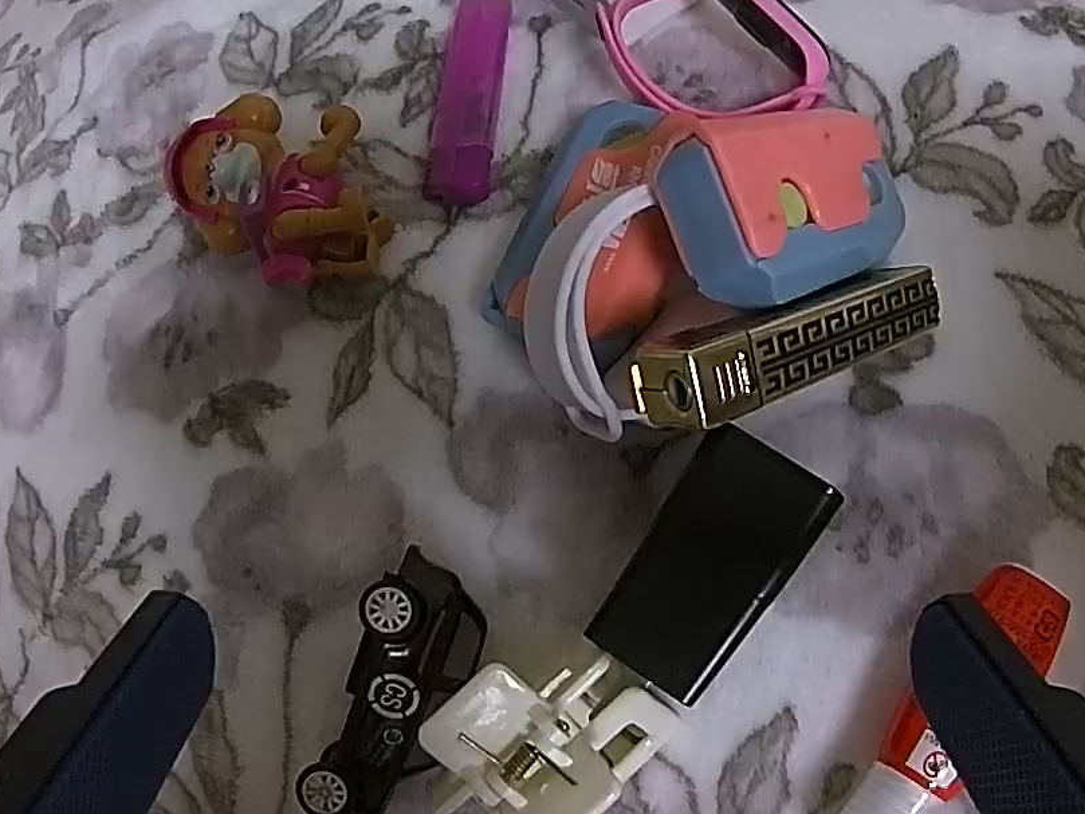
Input: In a copy of this image mirrored top-to-bottom, is the glue tube to the right or left of the white clip?
Output: Right.
Input: Nudge the glue tube a little leftward in the picture: are the white clip and the glue tube then further apart or closer together?
Output: Closer together.
Input: As a diptych made by cutting this image in two, which panel shows the black box near [716, 563], right or left?
Output: Right.
Input: Which direction of camera yaw, right or left, would bring the black box near [716, 563] closer to the middle of the image?
Output: Right.
